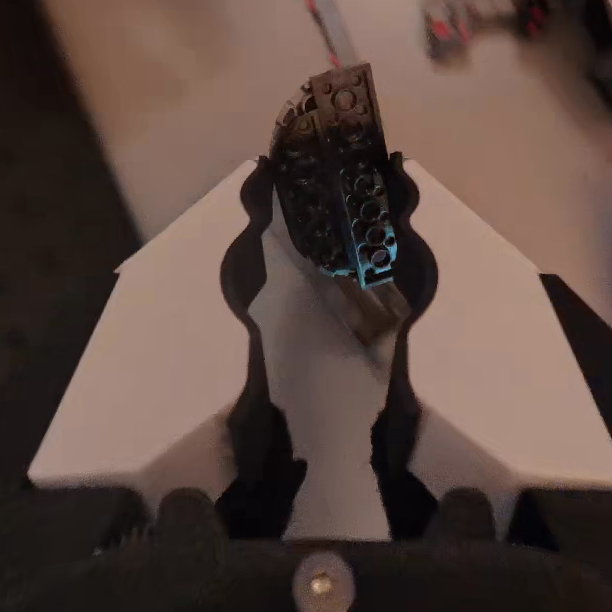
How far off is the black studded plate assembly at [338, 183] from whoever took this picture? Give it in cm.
Roughly 14.2 cm from the viewpoint.

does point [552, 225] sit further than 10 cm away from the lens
Yep.

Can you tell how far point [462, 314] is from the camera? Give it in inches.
About 3.4 in.

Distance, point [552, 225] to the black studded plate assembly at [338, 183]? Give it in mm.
96 mm or so.

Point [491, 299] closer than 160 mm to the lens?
Yep.

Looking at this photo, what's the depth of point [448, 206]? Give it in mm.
Estimated at 107 mm.

